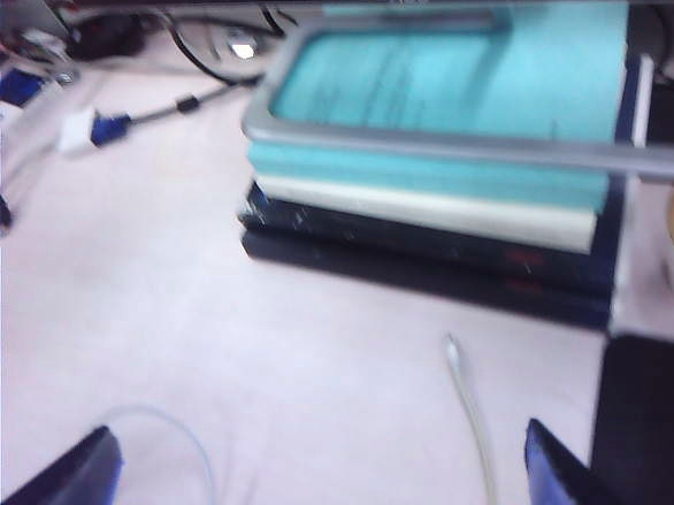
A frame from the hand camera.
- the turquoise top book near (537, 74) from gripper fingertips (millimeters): 333
